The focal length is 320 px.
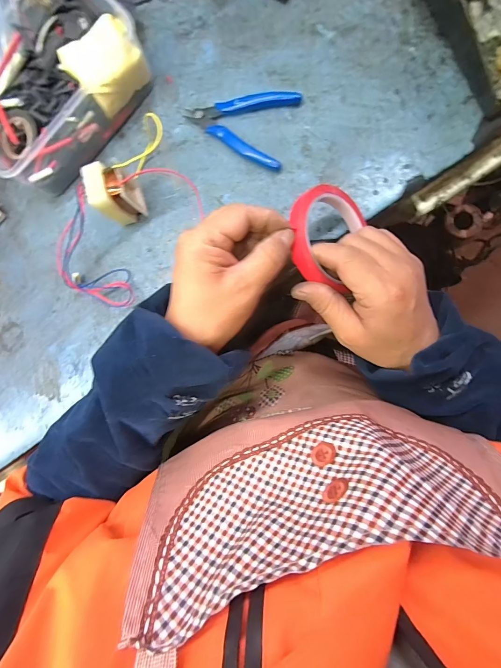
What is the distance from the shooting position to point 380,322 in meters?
0.254

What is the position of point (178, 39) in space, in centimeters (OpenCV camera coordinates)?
(-8.2, -33.7, 36.8)

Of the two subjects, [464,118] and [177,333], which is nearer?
[177,333]

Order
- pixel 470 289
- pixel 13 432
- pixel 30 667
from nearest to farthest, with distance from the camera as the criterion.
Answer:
pixel 30 667 → pixel 13 432 → pixel 470 289

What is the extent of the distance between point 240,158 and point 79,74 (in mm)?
185

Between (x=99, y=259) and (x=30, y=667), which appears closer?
(x=30, y=667)

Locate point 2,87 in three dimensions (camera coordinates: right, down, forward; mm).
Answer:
(-269, -267, 349)

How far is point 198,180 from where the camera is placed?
359mm

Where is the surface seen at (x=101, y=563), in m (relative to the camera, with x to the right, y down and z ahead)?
(-0.089, 0.137, 0.192)

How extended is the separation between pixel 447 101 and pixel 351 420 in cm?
33.0

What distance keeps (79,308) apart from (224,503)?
286mm

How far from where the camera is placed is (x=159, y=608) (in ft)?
0.542

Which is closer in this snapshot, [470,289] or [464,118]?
[464,118]

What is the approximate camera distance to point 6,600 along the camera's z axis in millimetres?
200

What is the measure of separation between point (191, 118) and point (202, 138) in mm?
24

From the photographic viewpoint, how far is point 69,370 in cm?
37.8

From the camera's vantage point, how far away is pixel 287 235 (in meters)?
0.259

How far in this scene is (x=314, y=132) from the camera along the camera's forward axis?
0.341 meters

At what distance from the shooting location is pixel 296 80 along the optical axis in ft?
1.126

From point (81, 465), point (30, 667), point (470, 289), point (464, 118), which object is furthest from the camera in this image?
point (470, 289)

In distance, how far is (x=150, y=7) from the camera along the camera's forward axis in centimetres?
37.7

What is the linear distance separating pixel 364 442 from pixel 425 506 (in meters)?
0.048

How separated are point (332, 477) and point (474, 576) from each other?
76 mm
